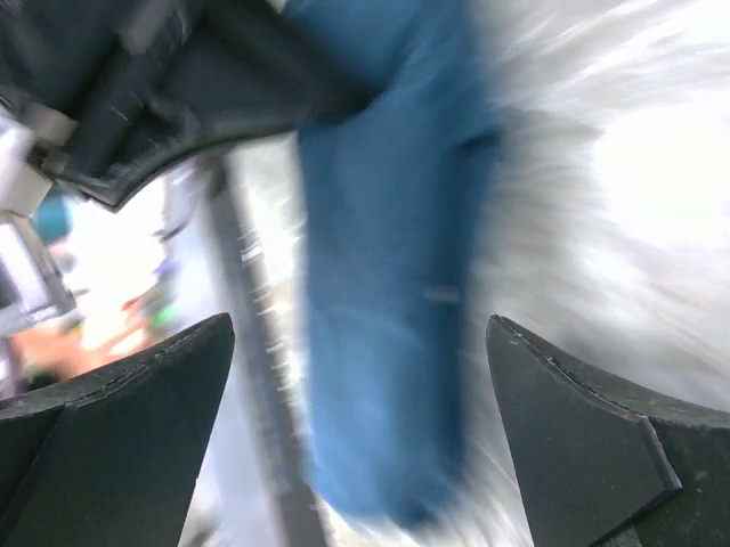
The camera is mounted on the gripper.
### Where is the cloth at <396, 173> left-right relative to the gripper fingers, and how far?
Right by 14 mm.

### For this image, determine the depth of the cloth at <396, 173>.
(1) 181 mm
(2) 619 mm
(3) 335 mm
(1) 181 mm

